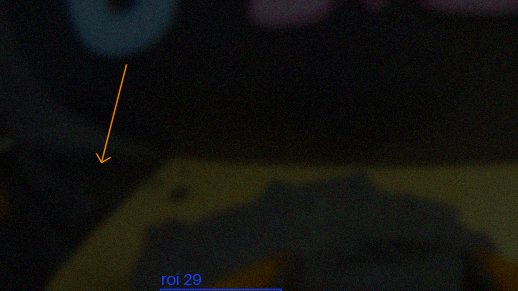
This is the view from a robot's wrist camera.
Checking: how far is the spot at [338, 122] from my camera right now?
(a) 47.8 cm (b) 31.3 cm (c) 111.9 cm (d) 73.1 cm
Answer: a
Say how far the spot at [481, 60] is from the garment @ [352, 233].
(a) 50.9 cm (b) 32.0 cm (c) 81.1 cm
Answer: b
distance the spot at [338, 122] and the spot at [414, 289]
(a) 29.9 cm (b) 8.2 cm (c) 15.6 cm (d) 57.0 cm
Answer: a
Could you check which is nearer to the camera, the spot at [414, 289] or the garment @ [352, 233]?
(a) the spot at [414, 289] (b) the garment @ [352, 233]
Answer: a
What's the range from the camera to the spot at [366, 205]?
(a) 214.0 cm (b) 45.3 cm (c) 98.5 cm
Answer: b
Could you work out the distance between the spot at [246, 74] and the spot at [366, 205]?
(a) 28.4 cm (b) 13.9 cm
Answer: a
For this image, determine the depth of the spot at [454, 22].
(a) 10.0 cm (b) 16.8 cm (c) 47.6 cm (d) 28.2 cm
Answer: d
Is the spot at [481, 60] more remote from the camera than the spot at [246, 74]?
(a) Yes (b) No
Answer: b
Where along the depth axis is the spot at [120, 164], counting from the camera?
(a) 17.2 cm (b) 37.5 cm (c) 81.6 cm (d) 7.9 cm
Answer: c
